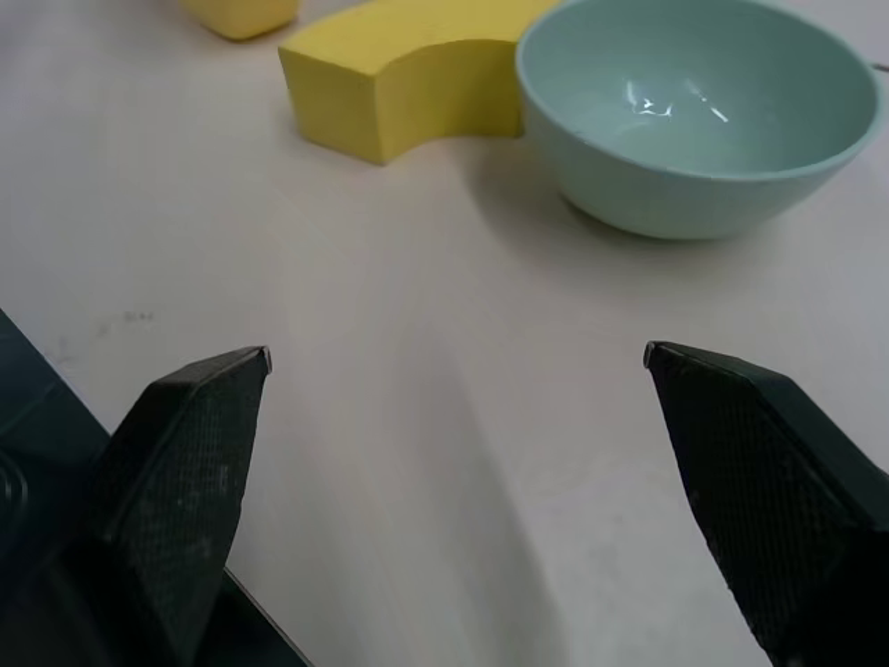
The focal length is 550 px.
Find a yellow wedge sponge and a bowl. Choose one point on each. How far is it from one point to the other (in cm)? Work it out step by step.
Yellow wedge sponge: at (252, 24), depth ≈ 32.2 cm
Bowl: at (684, 118), depth ≈ 25.8 cm
Offset in the image plane ≈ 24.1 cm
Depth offset = 32.2 - 25.8 = 6.4 cm
Straight-line distance = √(offset in the image plane² + depth offset²) = √(24.1² + 6.4²) = 24.9 cm
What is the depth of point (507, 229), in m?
0.24
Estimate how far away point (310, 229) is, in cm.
24.4
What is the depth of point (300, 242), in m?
0.24
